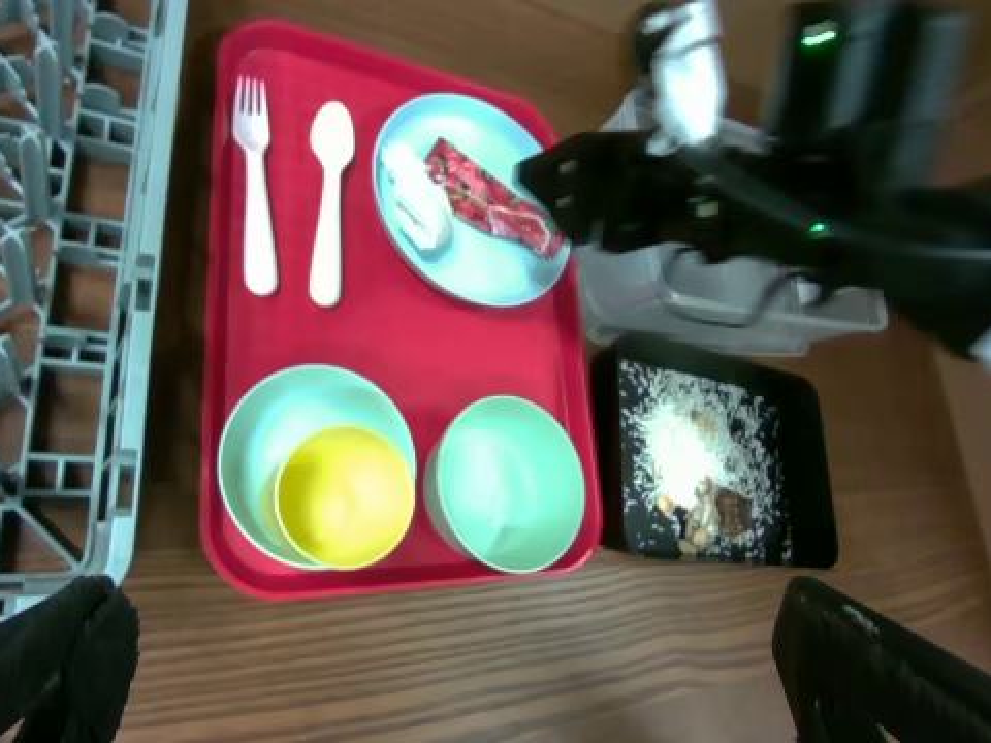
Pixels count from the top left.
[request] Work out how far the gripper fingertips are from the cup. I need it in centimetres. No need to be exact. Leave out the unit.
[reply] 27
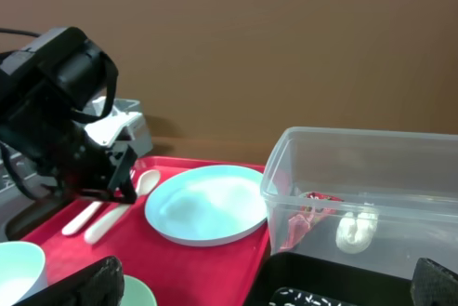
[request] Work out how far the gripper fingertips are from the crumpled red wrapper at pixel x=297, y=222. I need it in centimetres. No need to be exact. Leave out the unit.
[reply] 20
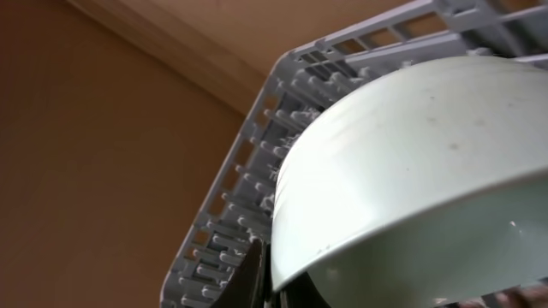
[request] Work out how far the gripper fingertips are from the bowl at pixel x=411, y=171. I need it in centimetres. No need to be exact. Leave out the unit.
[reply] 6
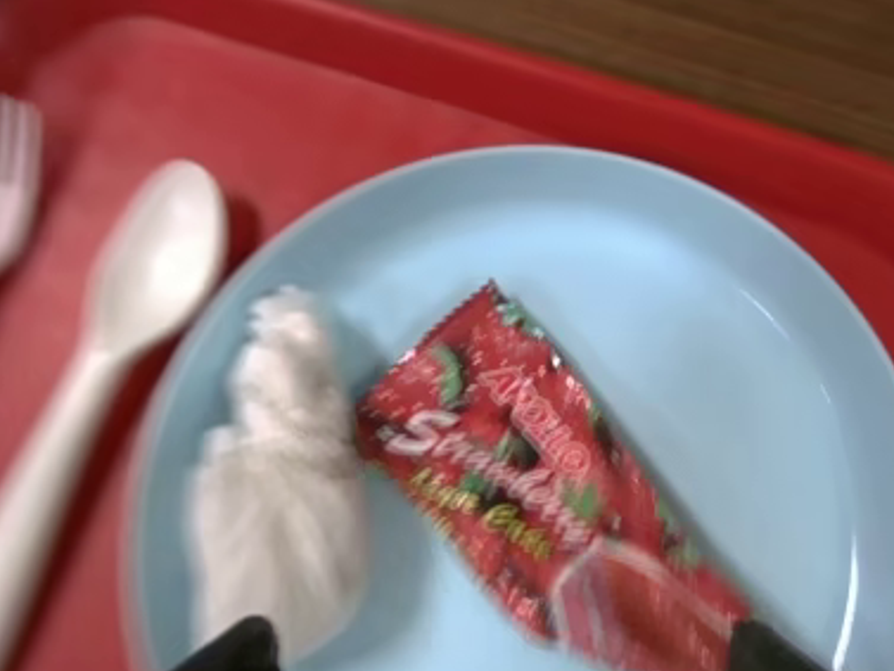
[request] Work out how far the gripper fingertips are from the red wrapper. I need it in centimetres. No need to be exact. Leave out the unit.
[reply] 9
